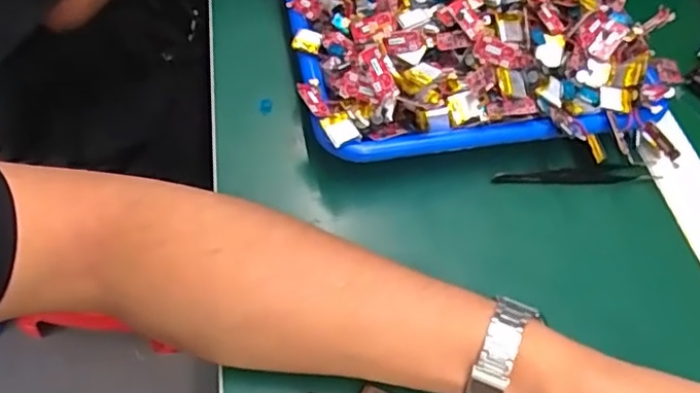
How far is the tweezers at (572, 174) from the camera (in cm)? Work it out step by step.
Opposite edges: (490, 179), (649, 172)
Physical size parallel to the image plane ≈ 10.9 cm
Size in pixels = √((649 - 490)² + (179 - 172)²) = 159 px
Focal length ≈ 620 px
Depth = focal length × physical size / size in pixels = 620 × 10.9 / 159 = 42.5 cm
